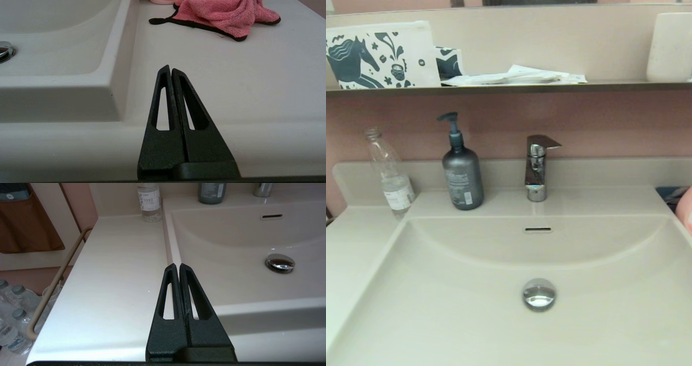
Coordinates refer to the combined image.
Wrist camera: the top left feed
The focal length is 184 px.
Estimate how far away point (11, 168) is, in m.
0.177
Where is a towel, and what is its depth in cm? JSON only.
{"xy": [227, 9], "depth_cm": 30.0}
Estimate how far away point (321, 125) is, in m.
0.188
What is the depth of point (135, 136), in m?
0.180
